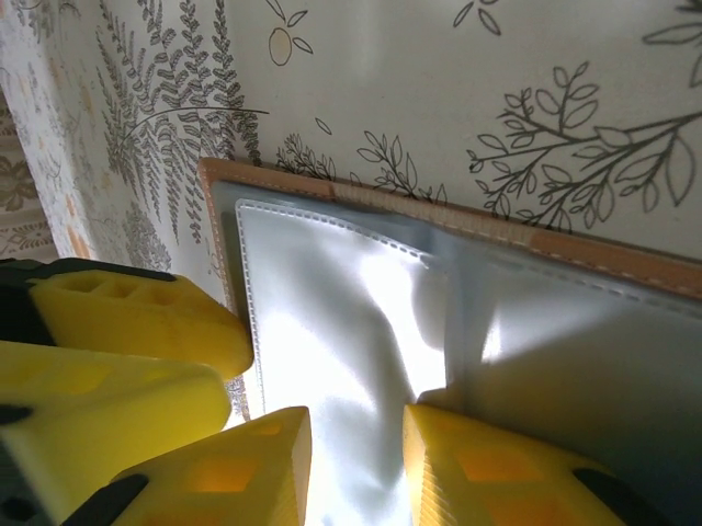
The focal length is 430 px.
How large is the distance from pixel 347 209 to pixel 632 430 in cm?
6.2

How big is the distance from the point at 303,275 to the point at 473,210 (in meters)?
0.050

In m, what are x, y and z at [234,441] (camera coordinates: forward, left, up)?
(0.074, 0.021, -0.031)

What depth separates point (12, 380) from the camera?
0.084 m

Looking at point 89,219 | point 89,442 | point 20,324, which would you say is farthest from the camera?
point 89,219

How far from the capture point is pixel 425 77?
71 mm

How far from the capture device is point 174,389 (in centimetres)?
9.2

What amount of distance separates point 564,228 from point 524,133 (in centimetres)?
1.5

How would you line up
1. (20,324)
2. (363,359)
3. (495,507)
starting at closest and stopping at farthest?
(495,507) < (363,359) < (20,324)

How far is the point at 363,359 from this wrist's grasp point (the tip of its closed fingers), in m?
0.015

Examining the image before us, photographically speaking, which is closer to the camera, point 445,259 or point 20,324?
point 445,259

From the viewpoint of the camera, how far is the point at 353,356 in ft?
0.339

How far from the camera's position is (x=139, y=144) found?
0.182 m

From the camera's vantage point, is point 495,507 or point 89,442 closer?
point 495,507

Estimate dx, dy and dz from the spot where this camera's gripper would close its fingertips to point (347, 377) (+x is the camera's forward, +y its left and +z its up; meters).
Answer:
(0.015, 0.003, 0.007)

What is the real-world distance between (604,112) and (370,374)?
2.81 inches

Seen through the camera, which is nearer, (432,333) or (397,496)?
(432,333)

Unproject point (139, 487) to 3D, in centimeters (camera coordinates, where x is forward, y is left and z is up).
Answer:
(6.1, 3.1, -3.2)

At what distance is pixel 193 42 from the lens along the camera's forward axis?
12.3 cm

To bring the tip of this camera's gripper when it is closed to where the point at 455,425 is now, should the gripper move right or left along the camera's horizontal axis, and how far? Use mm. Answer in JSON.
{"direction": "right", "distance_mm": 17}

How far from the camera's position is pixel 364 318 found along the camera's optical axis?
9.5cm

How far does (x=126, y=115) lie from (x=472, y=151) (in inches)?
6.72

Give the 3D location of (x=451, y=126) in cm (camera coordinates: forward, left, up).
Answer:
(7.0, -1.6, 2.2)

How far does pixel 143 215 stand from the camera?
0.209m

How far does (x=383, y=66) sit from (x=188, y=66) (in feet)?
0.268

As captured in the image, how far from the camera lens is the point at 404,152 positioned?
0.258 ft

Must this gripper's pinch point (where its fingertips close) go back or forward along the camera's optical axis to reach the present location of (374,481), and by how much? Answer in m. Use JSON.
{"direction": "forward", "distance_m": 0.023}
